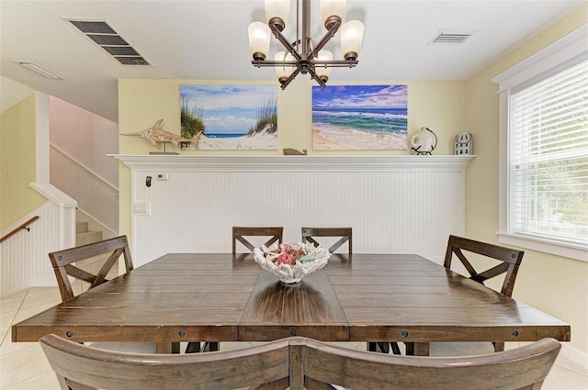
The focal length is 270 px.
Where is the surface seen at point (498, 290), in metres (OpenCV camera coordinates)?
(1.94, 0.91, 2.57)

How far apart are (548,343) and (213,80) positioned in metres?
3.20

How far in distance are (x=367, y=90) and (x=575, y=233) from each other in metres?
2.14

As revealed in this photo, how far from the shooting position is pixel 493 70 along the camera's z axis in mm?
2602

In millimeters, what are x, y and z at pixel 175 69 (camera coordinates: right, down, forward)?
(-1188, -1266, 2721)

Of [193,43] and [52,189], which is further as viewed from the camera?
[52,189]

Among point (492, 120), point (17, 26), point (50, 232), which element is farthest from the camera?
point (50, 232)

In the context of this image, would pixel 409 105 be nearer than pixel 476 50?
No

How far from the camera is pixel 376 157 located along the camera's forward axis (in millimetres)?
2840

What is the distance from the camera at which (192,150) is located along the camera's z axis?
118 inches

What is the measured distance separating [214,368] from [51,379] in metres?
2.02

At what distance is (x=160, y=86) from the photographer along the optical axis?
2979 millimetres

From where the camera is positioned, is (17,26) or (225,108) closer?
(17,26)

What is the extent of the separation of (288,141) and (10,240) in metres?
3.63

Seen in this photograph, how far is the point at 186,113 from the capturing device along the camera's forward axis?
9.75 feet

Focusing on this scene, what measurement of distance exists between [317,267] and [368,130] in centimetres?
207

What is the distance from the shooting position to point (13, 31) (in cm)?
206

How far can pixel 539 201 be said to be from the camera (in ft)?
7.26

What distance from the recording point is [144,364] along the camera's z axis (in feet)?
1.70

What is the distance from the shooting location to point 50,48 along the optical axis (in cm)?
228

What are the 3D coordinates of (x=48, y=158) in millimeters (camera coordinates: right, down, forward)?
(-3193, -477, 3514)

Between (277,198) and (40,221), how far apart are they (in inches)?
116

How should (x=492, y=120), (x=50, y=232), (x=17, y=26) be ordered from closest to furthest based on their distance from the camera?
(x=17, y=26) → (x=492, y=120) → (x=50, y=232)
